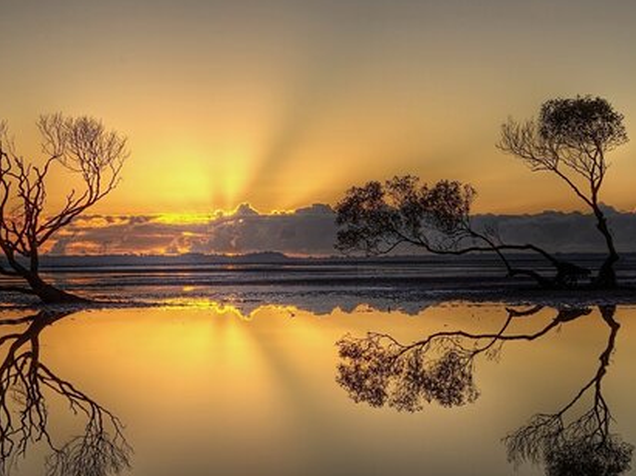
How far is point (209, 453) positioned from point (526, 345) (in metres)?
17.0

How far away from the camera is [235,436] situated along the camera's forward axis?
45.2ft

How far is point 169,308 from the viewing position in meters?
46.9

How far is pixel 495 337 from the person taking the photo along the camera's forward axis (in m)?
29.5

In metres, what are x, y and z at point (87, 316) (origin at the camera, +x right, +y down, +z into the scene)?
(-12.99, 4.41, 41.29)

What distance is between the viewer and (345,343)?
91.2 feet

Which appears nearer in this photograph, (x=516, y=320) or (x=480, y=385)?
(x=480, y=385)

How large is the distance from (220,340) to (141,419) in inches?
542

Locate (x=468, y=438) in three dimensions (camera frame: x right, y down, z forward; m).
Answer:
(2.75, 3.68, 13.82)

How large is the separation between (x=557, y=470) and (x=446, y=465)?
1.67m

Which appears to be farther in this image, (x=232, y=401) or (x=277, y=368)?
(x=277, y=368)

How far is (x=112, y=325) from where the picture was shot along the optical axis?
3582 cm

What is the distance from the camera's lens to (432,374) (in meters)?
20.9

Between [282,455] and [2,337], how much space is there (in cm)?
2257

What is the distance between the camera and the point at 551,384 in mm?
19215

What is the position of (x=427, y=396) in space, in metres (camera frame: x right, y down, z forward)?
(2.60, 3.77, 17.83)

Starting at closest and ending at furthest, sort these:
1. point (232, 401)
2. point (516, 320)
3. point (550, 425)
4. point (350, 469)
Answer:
point (350, 469), point (550, 425), point (232, 401), point (516, 320)

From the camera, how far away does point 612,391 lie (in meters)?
18.1

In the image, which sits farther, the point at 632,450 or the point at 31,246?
the point at 31,246

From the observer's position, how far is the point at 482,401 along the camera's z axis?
1722 centimetres

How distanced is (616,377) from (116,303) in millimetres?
37358

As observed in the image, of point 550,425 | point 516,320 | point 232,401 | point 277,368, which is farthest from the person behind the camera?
point 516,320

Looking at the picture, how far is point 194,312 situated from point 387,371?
23686mm
